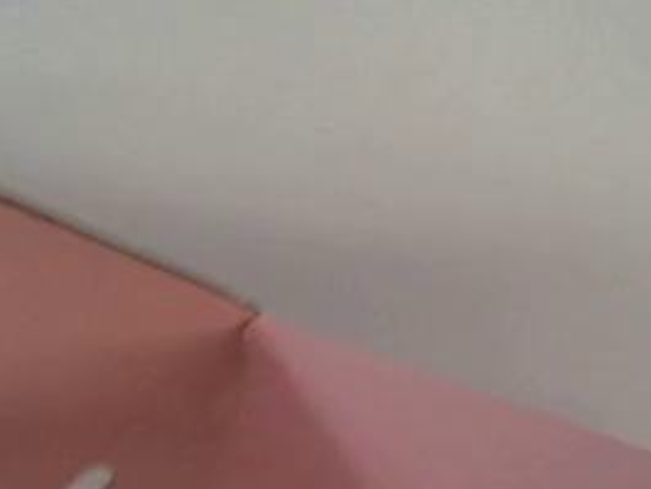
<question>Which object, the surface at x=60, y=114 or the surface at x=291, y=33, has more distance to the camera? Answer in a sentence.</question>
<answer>Depth comparison of the surface at x=60, y=114 and the surface at x=291, y=33: the farther is the surface at x=291, y=33.</answer>
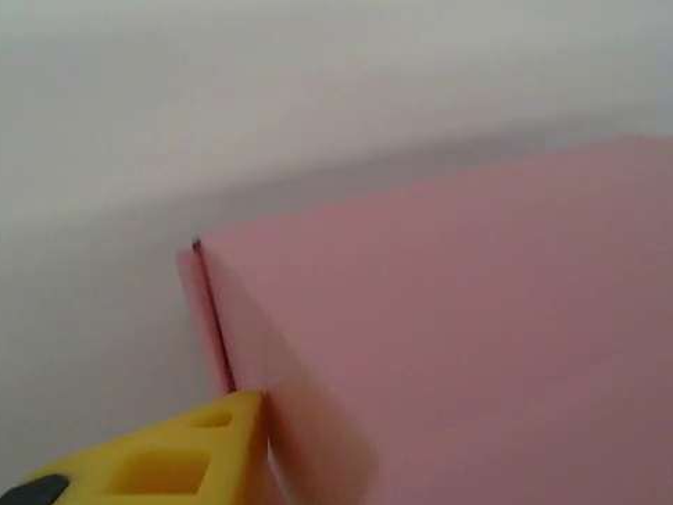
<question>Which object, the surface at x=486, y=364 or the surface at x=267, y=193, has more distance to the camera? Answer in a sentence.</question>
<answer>Depth comparison of the surface at x=486, y=364 and the surface at x=267, y=193: the farther is the surface at x=267, y=193.</answer>
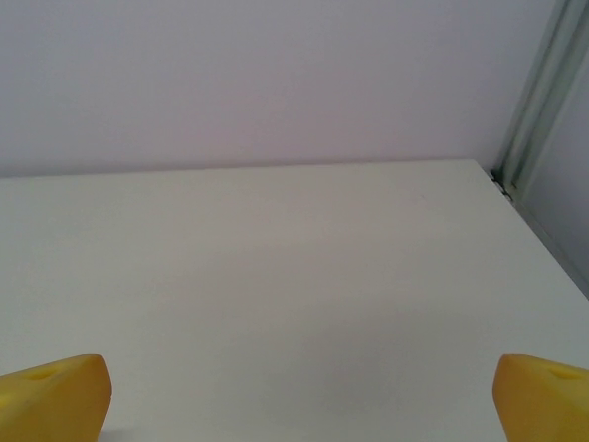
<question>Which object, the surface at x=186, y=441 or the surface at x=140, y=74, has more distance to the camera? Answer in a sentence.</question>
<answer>Depth comparison of the surface at x=186, y=441 and the surface at x=140, y=74: the farther is the surface at x=140, y=74.</answer>
